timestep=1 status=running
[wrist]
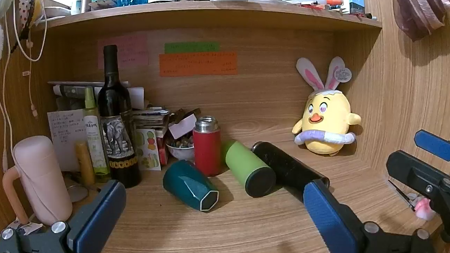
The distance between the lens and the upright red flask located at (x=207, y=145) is 450 millimetres.
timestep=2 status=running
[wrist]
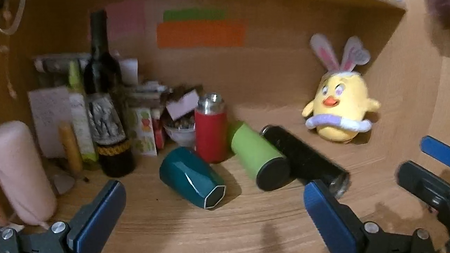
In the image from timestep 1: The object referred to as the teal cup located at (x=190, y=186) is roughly 109 millimetres long.
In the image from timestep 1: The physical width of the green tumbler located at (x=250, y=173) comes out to 61 millimetres.
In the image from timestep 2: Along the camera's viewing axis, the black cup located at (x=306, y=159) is 328 millimetres out.
